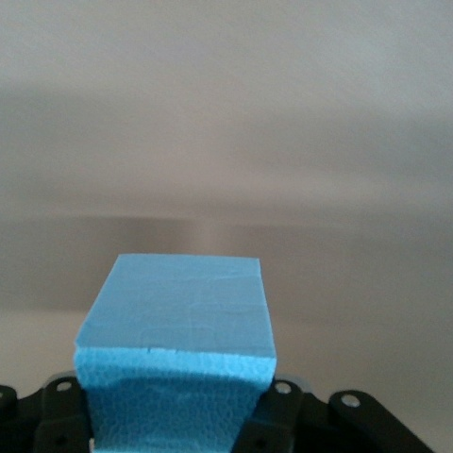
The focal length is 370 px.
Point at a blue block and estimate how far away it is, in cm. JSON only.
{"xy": [176, 360], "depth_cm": 10.9}
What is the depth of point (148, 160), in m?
0.21
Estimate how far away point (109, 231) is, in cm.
22.8
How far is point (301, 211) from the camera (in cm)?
22.3
